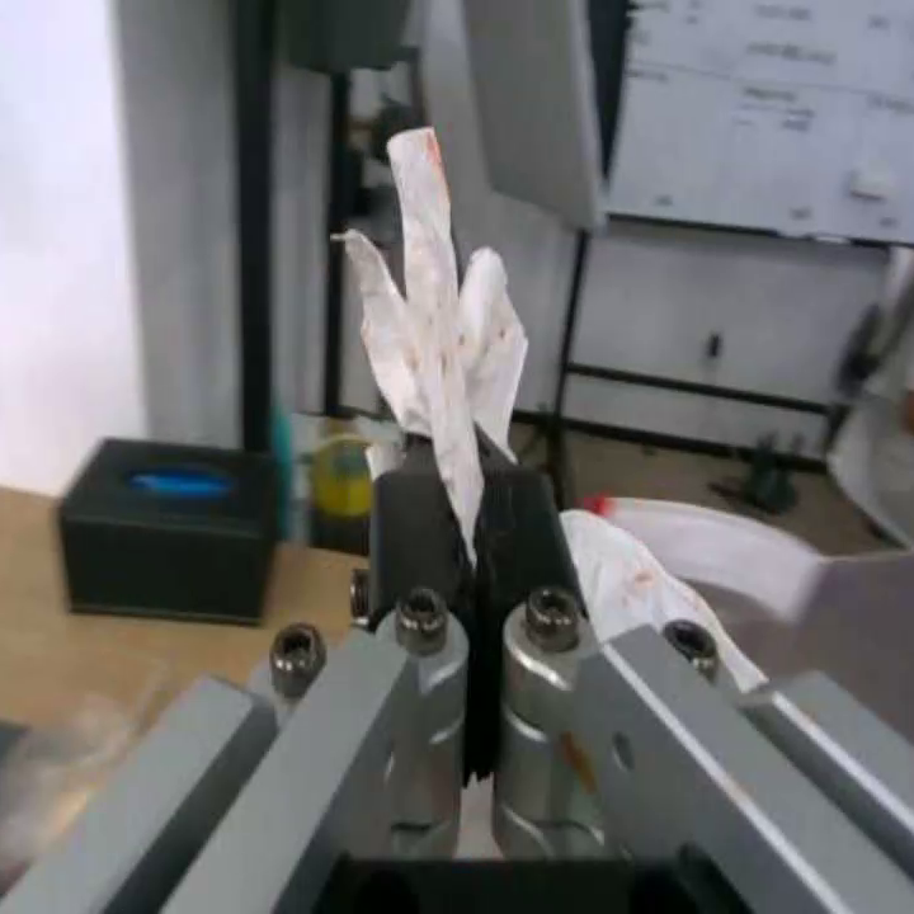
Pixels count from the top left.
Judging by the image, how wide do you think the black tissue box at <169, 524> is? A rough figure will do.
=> 21 centimeters
